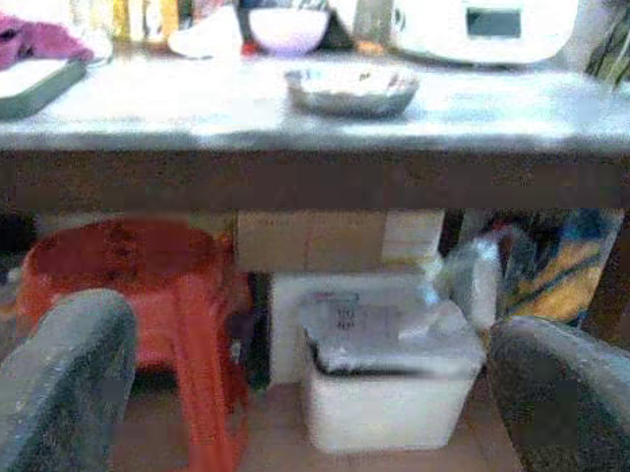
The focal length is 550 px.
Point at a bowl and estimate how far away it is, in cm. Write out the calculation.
Location: (285, 31)
Opposite edges: (252, 32), (324, 32)
Size in pixels = 324 - 252 = 72 px
Real size ~ 12.4 cm
Distance from the camera = focal length * real size / size in pixels = 550 * 12.4 / 72 = 94.7 cm
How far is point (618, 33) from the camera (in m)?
1.077
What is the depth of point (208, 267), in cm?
82.5
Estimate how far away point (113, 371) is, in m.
0.087
